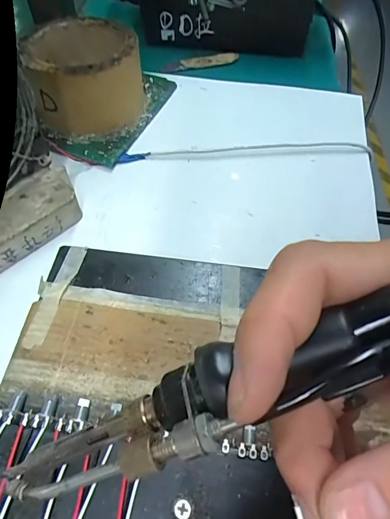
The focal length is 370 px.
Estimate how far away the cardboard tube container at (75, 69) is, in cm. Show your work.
Edges: (23, 70), (142, 70)
Real size ~ 10.2 cm
Size in the image = 142 - 23 = 119 px
Depth = focal length * real size / size in the image = 370 * 10.2 / 119 = 31.7 cm
